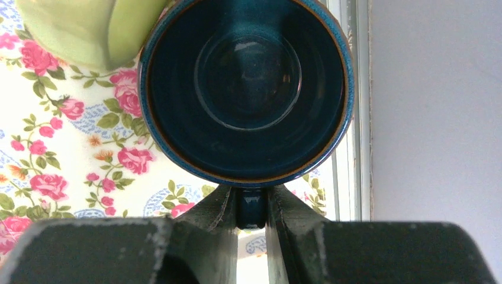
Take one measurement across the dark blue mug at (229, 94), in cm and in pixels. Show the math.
Real size ~ 7.9 cm
Endpoints: (140, 94), (353, 94)
Apparent size = 353 - 140 = 213 px
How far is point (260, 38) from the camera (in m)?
0.104
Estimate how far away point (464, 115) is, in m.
0.144
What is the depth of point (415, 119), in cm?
17.9
